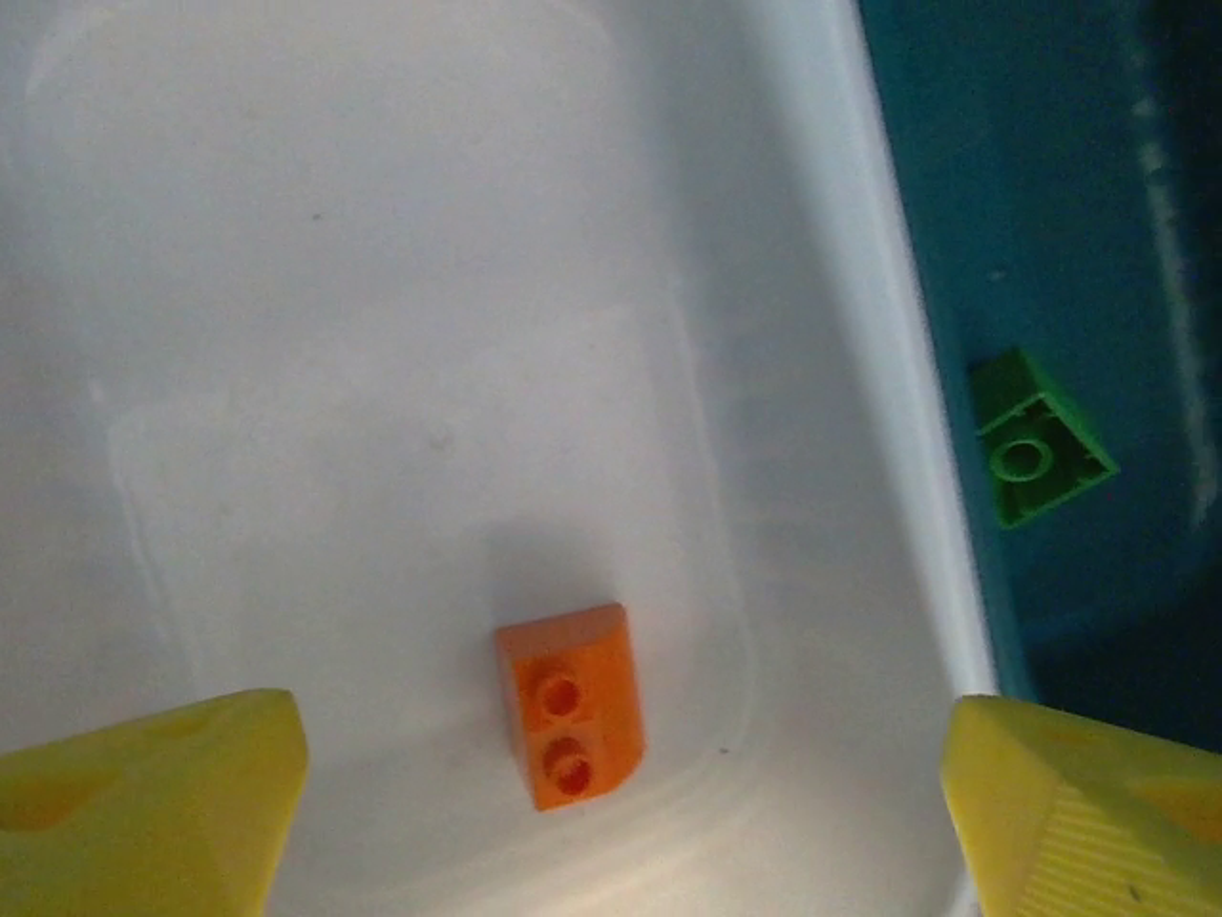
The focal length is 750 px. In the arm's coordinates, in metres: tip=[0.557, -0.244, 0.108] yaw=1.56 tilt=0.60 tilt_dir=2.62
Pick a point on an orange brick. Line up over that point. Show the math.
Orange brick: pixel (568, 705)
Spot straight below the gripper: (522, 634)
Offset right in the image ≈ 0.008 m
Offset up in the image ≈ -0.013 m
Image right, in the arm's axes = (cos(yaw), sin(yaw)) = (cos(1.56), sin(1.56)) = (0.011, 1.000)
Image up, in the arm's axes = (-sin(yaw), cos(yaw)) = (-1.000, 0.011)
Move = offset right × image right + offset up × image up = 0.008 × (0.011, 1.000) + (-0.013) × (-1.000, 0.011) = (0.013, 0.008) m
Goal = tip + move = (0.557, -0.244) + (0.013, 0.008) = (0.570, -0.236) m
Length of the move = √(0.013² + 0.008²) = 0.015 m
Lined up before moving (within 0.02 m)? 0.015 < 0.02, so yes
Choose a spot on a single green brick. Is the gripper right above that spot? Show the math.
Single green brick: pixel (1032, 436)
Spot straight below the gripper: (522, 634)
Offset right in the image ≈ 0.129 m
Offset up in the image ≈ 0.044 m
Image right, in the arm's axes = (cos(yaw), sin(yaw)) = (cos(1.56), sin(1.56)) = (0.011, 1.000)
Image up, in the arm's axes = (-sin(yaw), cos(yaw)) = (-1.000, 0.011)
Move = offset right × image right + offset up × image up = 0.129 × (0.011, 1.000) + 0.044 × (-1.000, 0.011) = (-0.043, 0.129) m
Goal = tip + move = (0.557, -0.244) + (-0.043, 0.129) = (0.514, -0.115) m
Length of the move = √((-0.043)² + 0.129²) = 0.136 m
Lined up (within 0.02 m)? 0.136 ≥ 0.02, so no
